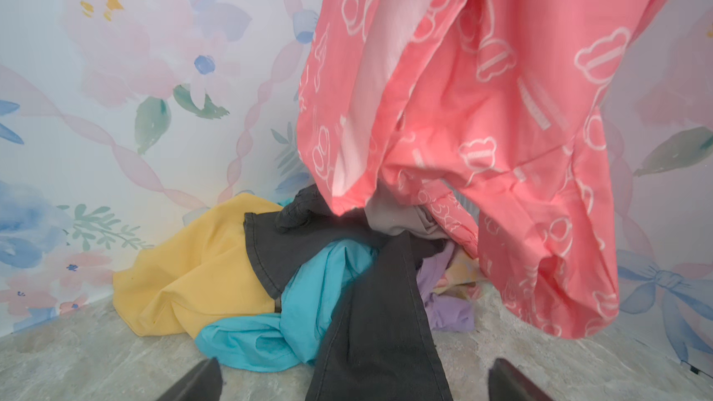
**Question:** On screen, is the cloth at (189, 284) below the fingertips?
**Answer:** No.

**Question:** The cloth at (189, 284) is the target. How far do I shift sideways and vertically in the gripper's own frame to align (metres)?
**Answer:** Shift 0.234 m to the left and 0.180 m down.

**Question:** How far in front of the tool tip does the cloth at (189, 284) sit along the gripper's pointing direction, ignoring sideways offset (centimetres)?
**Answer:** 26.0 cm along the approach axis.

